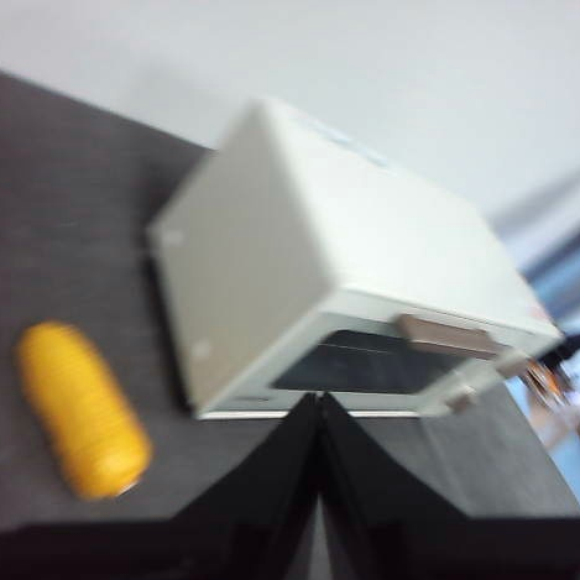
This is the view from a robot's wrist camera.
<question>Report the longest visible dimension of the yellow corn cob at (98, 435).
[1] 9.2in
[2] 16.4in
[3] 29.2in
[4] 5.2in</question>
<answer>4</answer>
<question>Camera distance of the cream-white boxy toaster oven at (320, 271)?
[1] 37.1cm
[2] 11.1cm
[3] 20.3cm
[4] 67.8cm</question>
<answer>1</answer>
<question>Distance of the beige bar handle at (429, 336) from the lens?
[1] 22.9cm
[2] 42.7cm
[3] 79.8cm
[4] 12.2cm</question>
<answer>2</answer>
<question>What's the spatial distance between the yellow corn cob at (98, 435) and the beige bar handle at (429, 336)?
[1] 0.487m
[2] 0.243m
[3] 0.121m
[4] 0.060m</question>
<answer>2</answer>
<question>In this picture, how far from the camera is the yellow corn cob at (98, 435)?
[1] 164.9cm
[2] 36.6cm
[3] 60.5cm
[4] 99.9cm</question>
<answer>2</answer>
